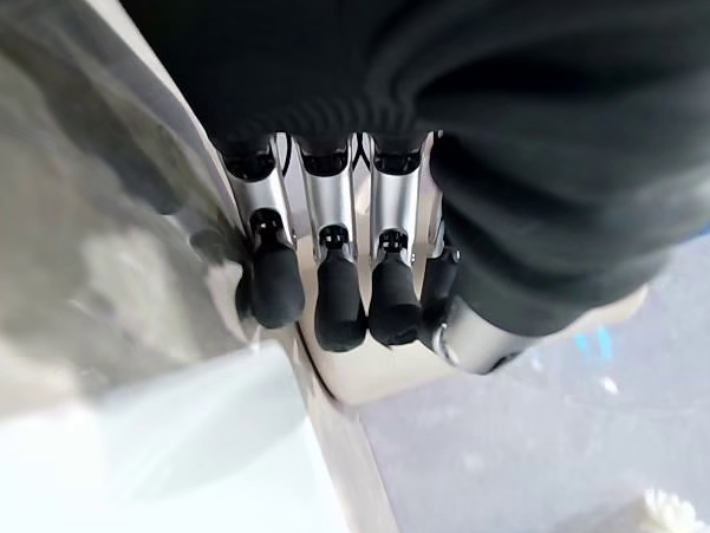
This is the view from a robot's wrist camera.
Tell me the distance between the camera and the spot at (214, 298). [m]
0.095 m
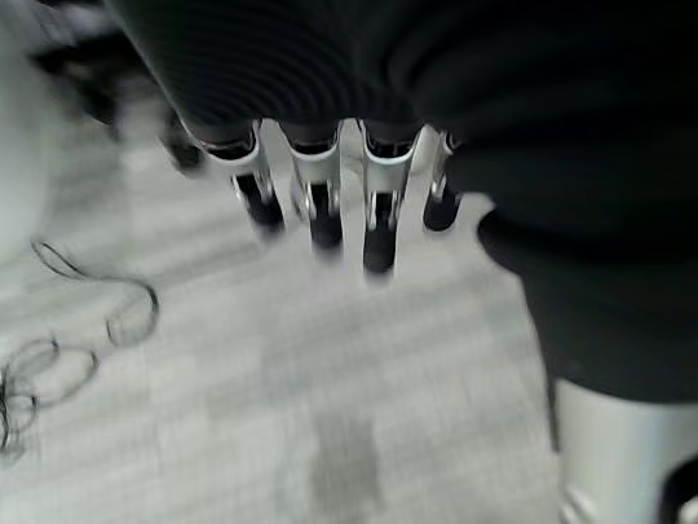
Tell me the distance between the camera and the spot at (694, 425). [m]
0.121 m
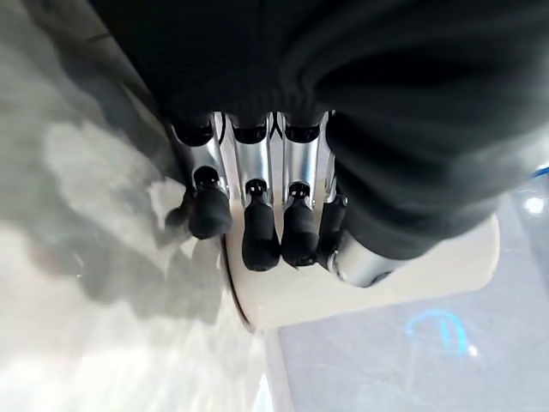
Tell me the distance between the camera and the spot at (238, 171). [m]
0.132 m
